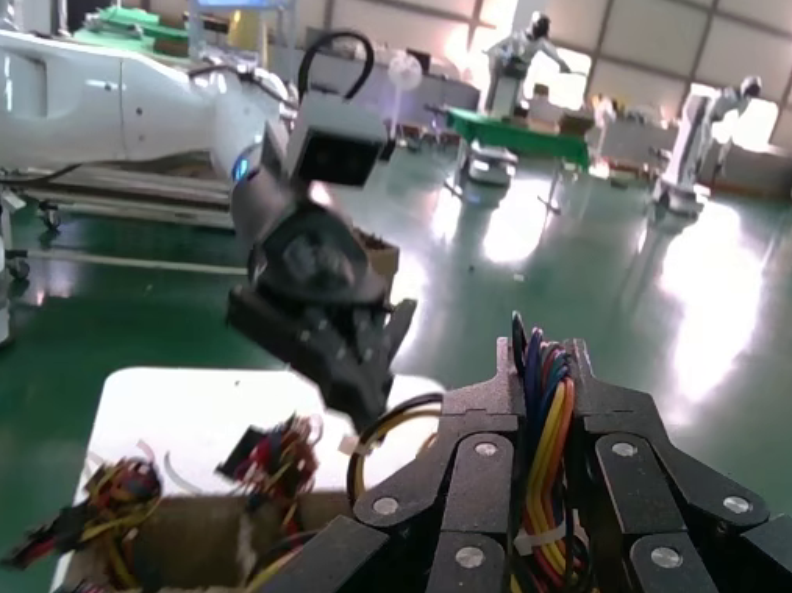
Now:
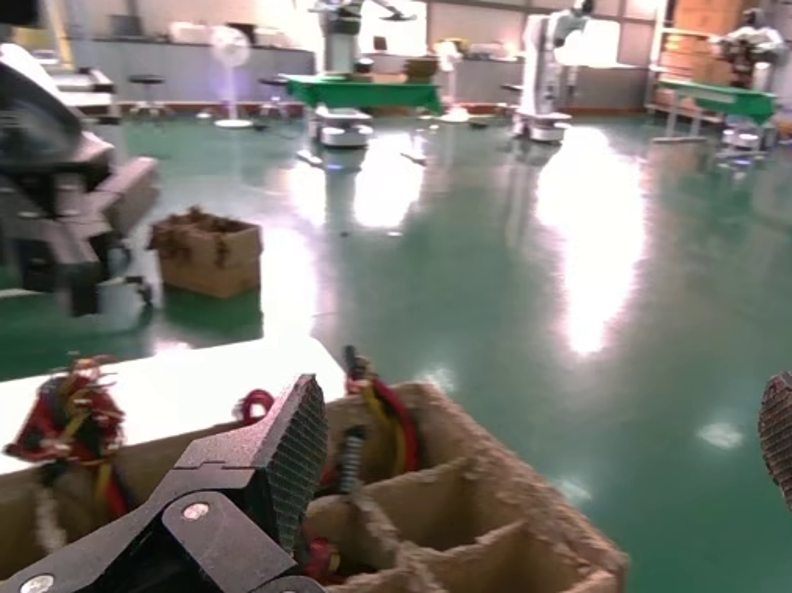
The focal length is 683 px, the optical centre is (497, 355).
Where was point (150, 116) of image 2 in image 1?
hidden
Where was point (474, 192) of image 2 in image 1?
[599, 249]
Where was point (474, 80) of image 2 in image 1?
[623, 139]
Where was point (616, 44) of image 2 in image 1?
[771, 127]
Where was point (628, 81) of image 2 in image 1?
[778, 168]
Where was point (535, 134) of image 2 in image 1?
[672, 203]
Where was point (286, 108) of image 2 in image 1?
[441, 135]
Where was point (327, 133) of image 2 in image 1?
[474, 167]
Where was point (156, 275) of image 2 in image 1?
hidden
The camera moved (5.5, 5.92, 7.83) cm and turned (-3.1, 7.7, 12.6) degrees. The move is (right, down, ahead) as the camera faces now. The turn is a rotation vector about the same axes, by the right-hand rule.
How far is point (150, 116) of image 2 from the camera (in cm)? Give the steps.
In image 1: hidden, so can't triangulate
Depth ≈ 627.6 cm
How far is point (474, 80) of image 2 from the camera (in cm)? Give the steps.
In image 1: (623, 139)
Lens distortion: small
Without the rotation = (623, 139) rotated by (3.1, -7.7, -12.6) degrees = (478, 88)
Shift in y = 88 − 80 = 8 px, too small to triangulate
Depth ≈ 726.6 cm
